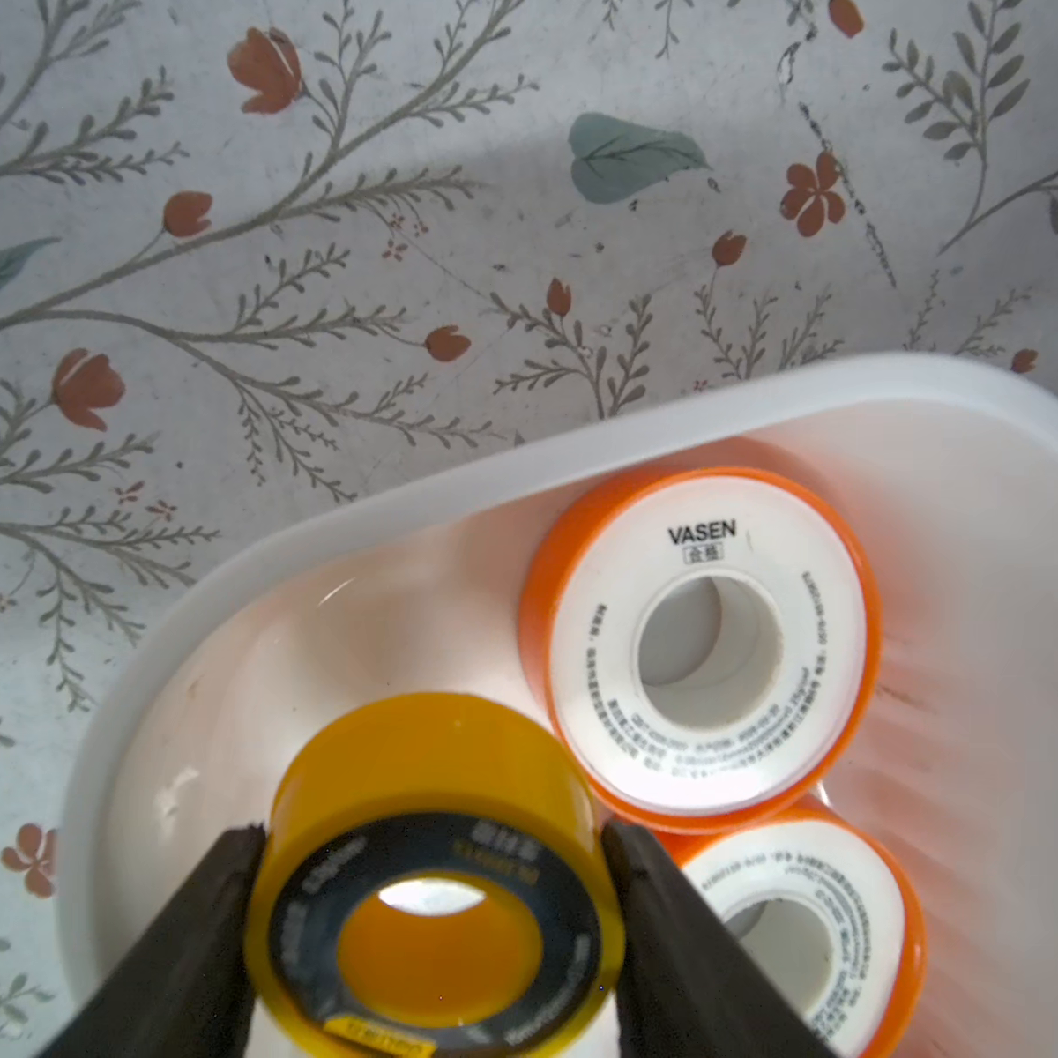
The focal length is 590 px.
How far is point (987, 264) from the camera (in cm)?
13.7
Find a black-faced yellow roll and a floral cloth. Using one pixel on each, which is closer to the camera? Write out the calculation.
Black-faced yellow roll: at (433, 787), depth ≈ 7.2 cm
Floral cloth: at (98, 280), depth ≈ 12.3 cm
Comparison: 7.2 < 12.3
Answer: black-faced yellow roll
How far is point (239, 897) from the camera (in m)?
0.078
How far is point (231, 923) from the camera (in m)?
0.075
